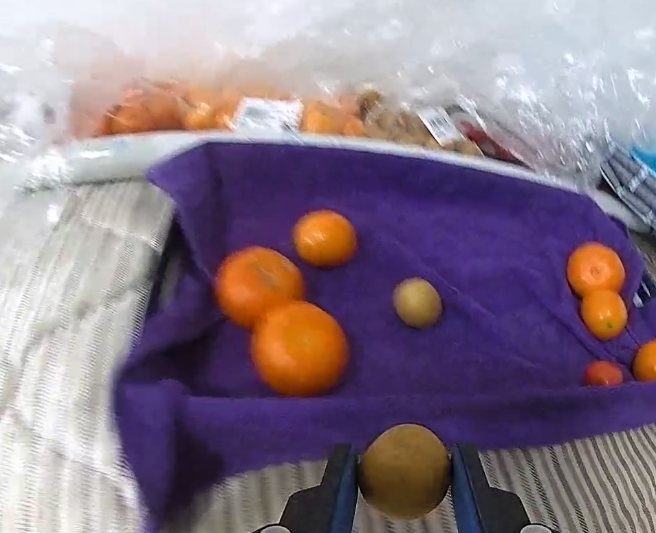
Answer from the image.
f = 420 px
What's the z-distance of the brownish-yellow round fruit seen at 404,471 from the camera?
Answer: 0.101 m or so.
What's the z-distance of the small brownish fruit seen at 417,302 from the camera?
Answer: 0.211 m or so.
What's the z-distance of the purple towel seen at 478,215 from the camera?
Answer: 0.311 m or so.
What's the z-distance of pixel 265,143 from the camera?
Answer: 0.286 m or so.
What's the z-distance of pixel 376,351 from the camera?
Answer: 0.205 m or so.
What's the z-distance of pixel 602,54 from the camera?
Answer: 0.296 m or so.
